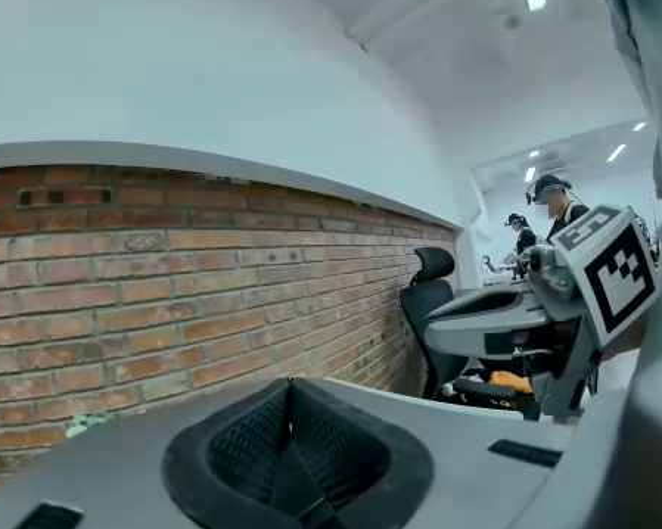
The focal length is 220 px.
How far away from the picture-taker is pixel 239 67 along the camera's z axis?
52.1 cm

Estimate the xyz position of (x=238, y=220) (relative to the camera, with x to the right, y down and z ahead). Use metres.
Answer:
(-0.277, -0.136, 0.623)

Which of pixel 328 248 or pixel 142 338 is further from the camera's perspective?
pixel 328 248

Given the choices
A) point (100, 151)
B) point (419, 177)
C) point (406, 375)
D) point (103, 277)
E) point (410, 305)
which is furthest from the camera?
point (419, 177)

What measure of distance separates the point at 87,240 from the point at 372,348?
112.2 cm

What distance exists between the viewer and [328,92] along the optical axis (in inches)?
33.80

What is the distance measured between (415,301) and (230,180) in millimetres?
999

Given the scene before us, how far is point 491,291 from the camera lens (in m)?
0.205

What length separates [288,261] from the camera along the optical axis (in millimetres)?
742

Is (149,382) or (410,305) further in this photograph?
(410,305)

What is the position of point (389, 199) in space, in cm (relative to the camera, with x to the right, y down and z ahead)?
(29.8, -32.2, 109.4)

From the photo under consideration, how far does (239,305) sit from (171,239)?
0.259 m

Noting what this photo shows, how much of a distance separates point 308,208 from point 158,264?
0.579m

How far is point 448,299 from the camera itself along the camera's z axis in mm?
1311

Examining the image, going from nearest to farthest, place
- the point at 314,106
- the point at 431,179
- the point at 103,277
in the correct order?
the point at 103,277 → the point at 314,106 → the point at 431,179

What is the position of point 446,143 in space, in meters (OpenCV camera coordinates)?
(1.649, -1.675, 2.822)

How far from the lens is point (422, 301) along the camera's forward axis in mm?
1153

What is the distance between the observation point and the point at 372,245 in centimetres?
117.0

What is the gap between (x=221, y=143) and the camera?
18.06 inches

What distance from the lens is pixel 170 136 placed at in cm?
36.5

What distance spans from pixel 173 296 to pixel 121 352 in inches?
7.15

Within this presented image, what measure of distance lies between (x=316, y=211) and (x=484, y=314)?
0.788 metres

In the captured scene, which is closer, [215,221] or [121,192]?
[121,192]
